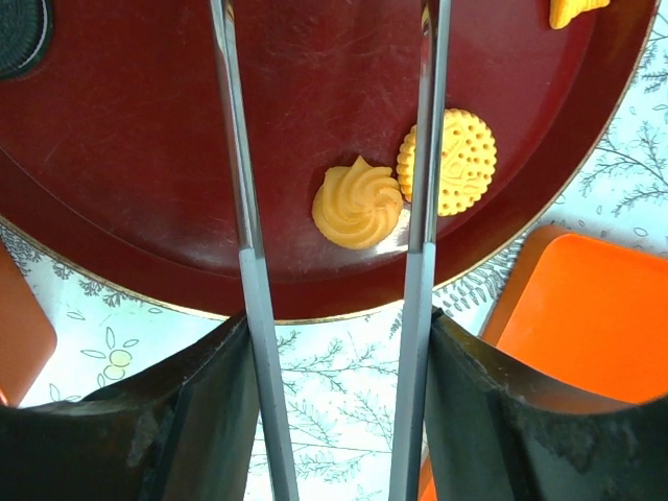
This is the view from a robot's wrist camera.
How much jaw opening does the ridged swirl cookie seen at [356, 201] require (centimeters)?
3.9

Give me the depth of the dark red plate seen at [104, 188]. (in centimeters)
18.0

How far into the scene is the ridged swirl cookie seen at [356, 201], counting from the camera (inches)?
7.7

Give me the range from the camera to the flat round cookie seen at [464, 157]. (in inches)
8.1

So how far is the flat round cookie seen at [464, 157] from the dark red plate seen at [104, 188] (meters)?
0.154

